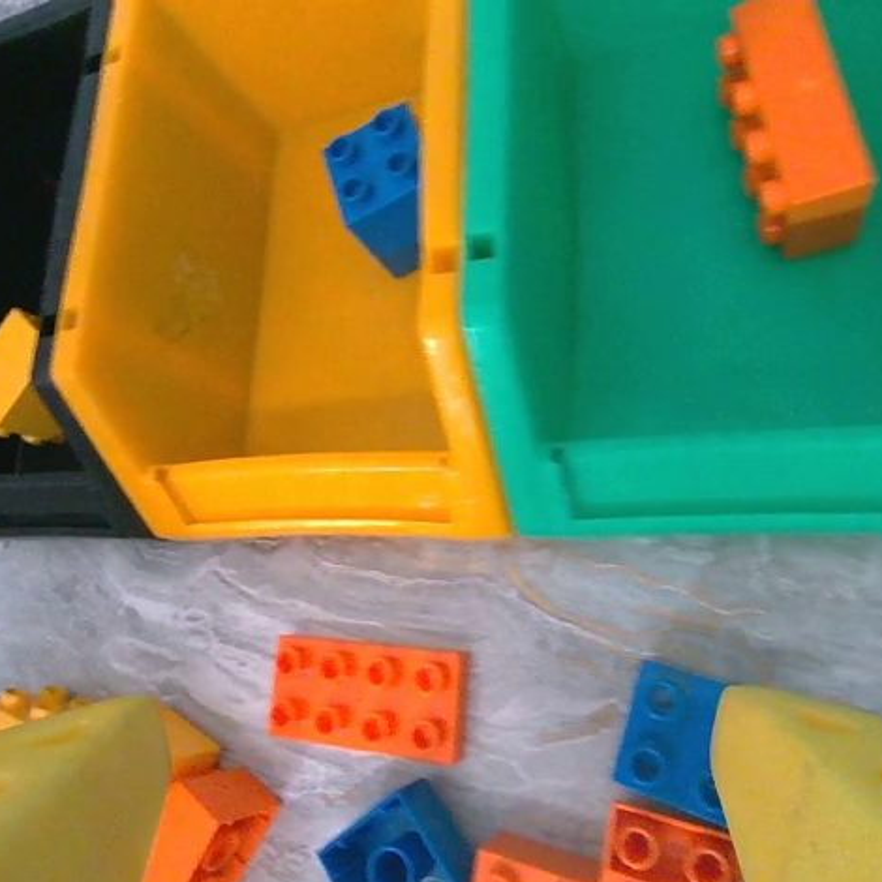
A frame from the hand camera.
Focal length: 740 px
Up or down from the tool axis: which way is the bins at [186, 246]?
up

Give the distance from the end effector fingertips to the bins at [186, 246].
0.193 m

